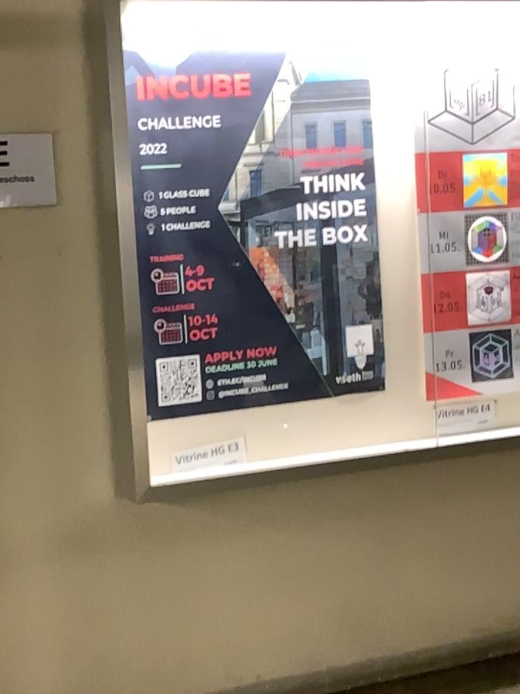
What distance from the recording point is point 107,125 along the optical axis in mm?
3469

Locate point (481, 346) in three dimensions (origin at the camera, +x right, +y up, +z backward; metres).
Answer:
(0.73, 0.00, -4.08)

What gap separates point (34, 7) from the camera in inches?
133

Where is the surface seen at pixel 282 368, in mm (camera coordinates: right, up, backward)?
(70, -66, -3766)

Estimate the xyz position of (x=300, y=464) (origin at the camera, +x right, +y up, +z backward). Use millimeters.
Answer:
(123, -367, -3800)

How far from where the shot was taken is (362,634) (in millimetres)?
4015

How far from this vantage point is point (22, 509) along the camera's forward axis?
3471 millimetres

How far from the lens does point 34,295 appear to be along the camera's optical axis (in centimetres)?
345

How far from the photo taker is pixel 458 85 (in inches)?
156

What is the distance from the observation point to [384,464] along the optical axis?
13.2ft

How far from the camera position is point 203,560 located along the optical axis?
374 centimetres

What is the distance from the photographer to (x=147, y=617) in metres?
3.67
